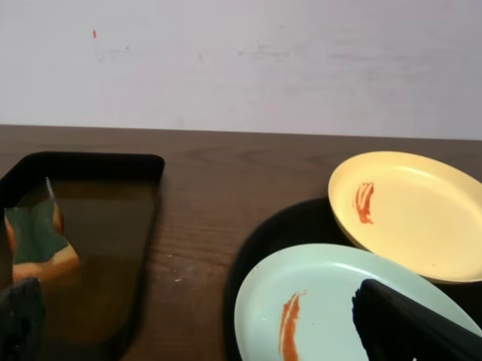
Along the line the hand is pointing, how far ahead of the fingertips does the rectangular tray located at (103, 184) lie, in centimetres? 32.2
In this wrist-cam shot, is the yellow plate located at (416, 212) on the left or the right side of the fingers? right
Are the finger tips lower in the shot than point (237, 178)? yes
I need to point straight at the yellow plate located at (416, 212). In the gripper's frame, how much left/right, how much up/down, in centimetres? right by 24.7, down by 12.2
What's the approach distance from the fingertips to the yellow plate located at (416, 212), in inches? 9.7
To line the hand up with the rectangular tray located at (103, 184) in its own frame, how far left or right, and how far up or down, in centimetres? left by 12.9, down by 12.5
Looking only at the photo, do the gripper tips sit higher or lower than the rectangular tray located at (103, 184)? lower
